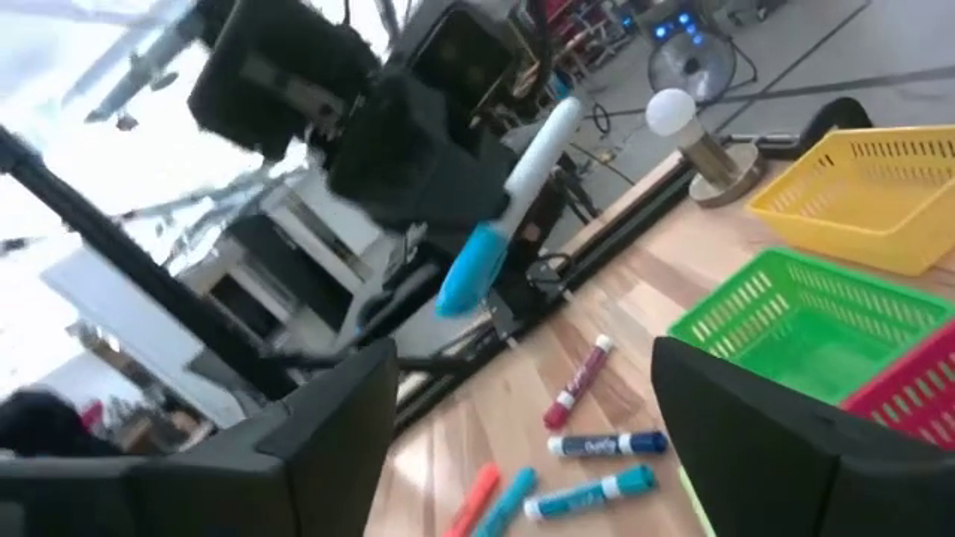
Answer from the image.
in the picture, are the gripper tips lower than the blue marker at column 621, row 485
No.
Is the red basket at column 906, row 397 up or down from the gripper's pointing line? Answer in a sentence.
It's down.
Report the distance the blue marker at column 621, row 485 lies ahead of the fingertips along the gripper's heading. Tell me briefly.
Still 197 mm.
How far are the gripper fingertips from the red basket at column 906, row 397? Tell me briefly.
266 mm in a straight line.
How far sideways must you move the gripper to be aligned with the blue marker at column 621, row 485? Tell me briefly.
Approximately 100 mm right.
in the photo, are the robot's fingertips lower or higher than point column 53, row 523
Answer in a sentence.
The robot's fingertips are higher in the photo.
